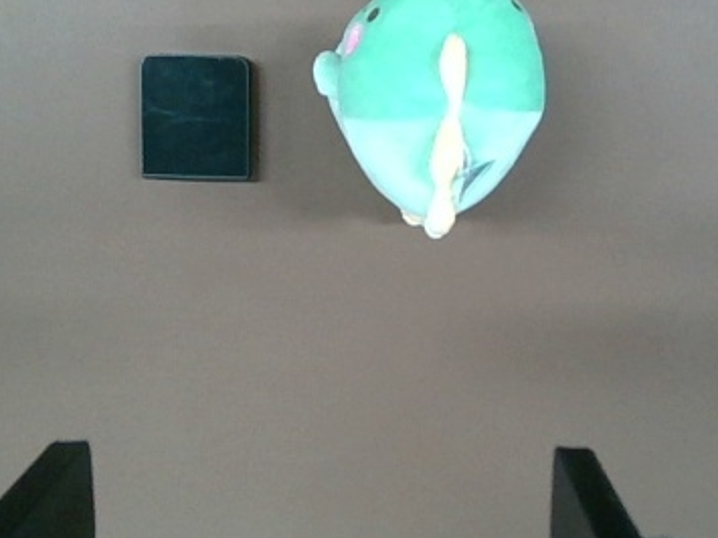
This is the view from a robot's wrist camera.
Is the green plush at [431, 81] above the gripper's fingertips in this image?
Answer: yes
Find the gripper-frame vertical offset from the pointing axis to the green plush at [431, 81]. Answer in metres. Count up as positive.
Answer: 0.082
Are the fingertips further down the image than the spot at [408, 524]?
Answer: no
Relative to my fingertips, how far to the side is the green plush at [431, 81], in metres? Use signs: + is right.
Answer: 0.036
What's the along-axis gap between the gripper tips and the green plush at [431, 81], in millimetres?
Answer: 202
